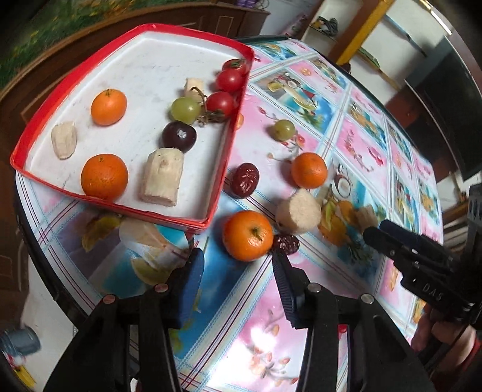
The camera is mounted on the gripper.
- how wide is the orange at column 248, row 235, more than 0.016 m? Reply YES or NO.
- YES
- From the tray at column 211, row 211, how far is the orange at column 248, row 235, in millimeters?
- 27 mm
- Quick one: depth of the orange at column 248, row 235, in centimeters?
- 11.2 cm
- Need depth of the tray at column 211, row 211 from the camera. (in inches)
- 4.3 in
